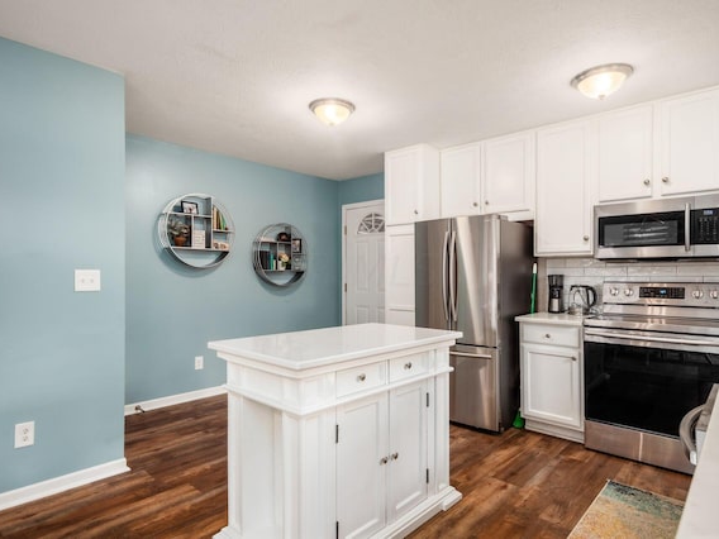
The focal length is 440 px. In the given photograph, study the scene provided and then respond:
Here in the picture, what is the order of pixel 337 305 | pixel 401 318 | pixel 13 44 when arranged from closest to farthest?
pixel 13 44, pixel 401 318, pixel 337 305

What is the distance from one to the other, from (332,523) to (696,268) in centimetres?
295

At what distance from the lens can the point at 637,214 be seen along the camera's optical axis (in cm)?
303

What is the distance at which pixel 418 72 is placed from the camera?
2650 mm

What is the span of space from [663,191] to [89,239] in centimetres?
367

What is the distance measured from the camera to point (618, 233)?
10.2ft

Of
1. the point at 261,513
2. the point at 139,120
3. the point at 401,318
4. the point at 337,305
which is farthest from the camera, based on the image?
the point at 337,305

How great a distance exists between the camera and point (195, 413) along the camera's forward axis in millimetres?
3840

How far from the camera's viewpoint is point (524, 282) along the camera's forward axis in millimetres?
3639

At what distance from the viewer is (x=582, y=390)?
309 cm

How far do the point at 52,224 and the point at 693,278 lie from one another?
13.3 ft

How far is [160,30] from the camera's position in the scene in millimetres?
2209

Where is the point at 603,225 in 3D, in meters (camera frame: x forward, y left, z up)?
(3.18, -1.75, 0.31)

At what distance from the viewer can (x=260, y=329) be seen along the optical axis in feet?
15.6

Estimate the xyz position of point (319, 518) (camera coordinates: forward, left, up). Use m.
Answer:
(1.66, 0.15, -0.93)

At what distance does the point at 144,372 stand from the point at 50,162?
2119 mm

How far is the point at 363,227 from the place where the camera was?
17.6ft

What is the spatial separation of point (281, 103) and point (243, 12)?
1.04 meters

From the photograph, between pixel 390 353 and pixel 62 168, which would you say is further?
pixel 62 168

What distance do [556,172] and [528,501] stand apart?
2.38 meters

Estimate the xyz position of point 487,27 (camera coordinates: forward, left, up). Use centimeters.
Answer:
(217, -63, 119)

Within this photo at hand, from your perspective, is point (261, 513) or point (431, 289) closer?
point (261, 513)

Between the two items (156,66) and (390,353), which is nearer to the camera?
(390,353)
